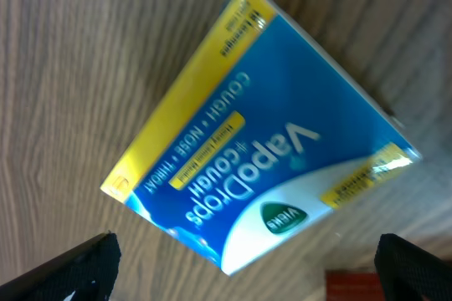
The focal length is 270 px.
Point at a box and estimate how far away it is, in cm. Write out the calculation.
Location: (267, 140)
Edge pixels: (172, 86), (341, 204)
Span in pixels = sqrt((341 - 172)**2 + (204 - 86)**2) = 206 px
True span ~ 8.0 cm
Distance = focal length * true span / span in pixels = 270 * 8.0 / 206 = 10.5 cm
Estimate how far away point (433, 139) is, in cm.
11.8
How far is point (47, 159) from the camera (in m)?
0.167
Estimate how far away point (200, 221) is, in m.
0.129
